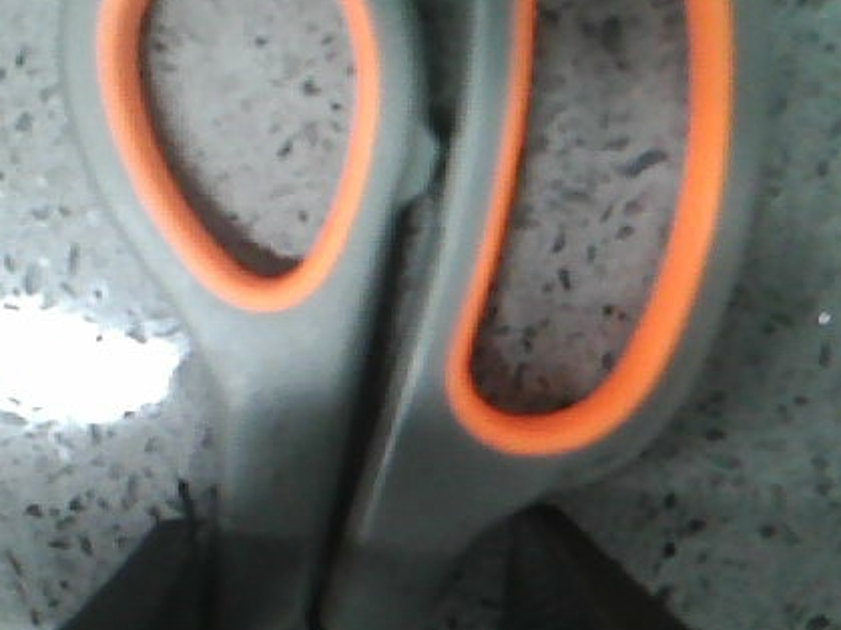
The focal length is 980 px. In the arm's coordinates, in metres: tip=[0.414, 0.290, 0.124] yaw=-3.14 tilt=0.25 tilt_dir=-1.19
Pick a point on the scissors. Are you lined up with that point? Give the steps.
Scissors: pixel (296, 402)
Where the gripper would land: (366, 585)
Error right in the picture ≈ -0.007 m
Error up in the picture ≈ 0.023 m
Picture right, in the arm's axes = (cos(yaw), sin(yaw)) = (cos(-3.14), sin(-3.14)) = (-1.000, -0.002)
Picture up, in the arm's axes = (-sin(yaw), cos(yaw)) = (0.002, -1.000)
Move = error right * picture right + error up * picture up = -0.007 * (-1.000, -0.002) + 0.023 * (0.002, -1.000) = (0.007, -0.023) m
New position = tip + move = (0.414, 0.290) + (0.007, -0.023) = (0.421, 0.267) m
Length of the move = sqrt(0.007^2 + (-0.023)^2) = 0.024 m
Lined up (within 0.02 m)? 0.024 >= 0.02, so no
